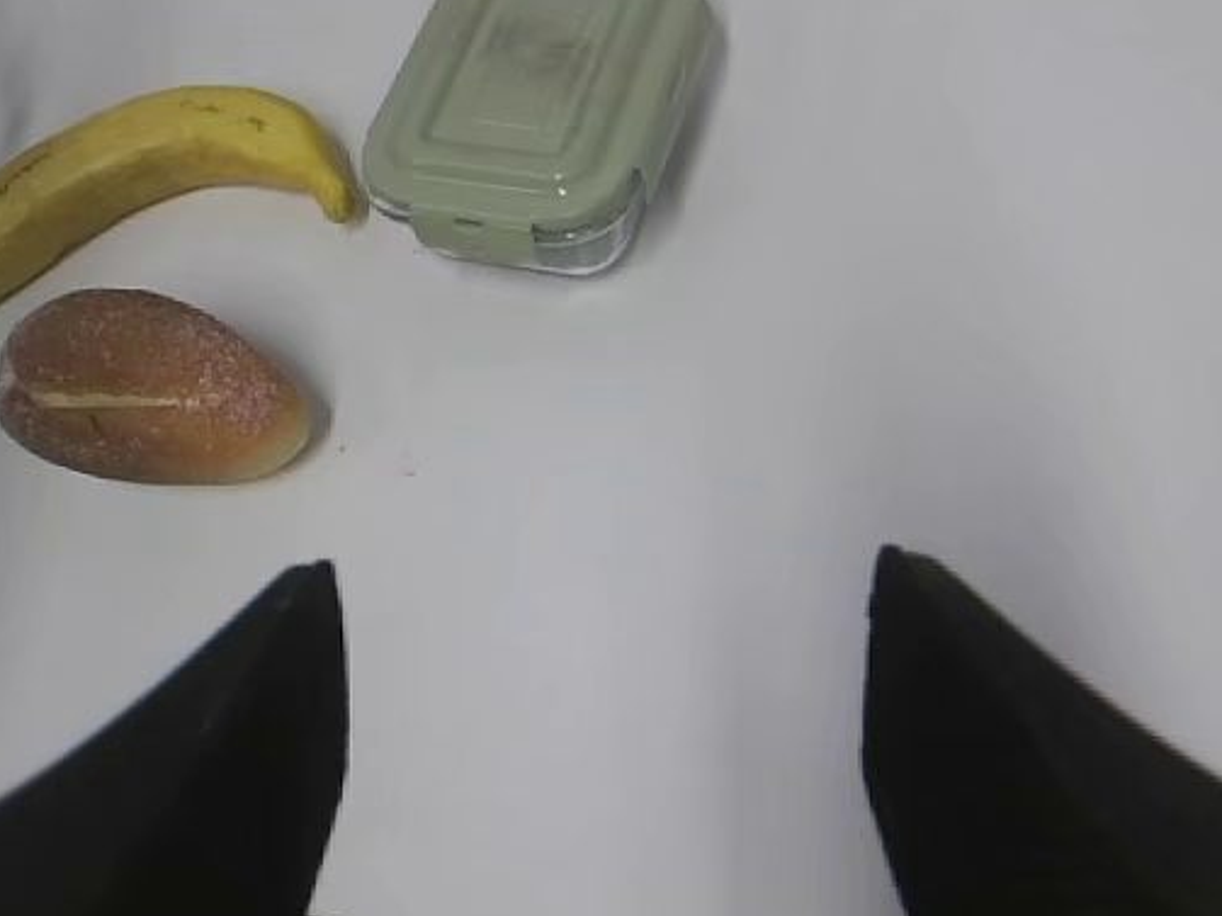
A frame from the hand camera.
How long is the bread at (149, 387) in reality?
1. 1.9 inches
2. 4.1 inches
2
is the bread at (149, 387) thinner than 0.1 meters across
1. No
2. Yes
2
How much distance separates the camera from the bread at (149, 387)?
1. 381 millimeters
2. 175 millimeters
1
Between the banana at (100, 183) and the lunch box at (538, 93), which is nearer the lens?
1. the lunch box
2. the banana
1
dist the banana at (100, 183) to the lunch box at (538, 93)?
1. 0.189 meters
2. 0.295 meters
1
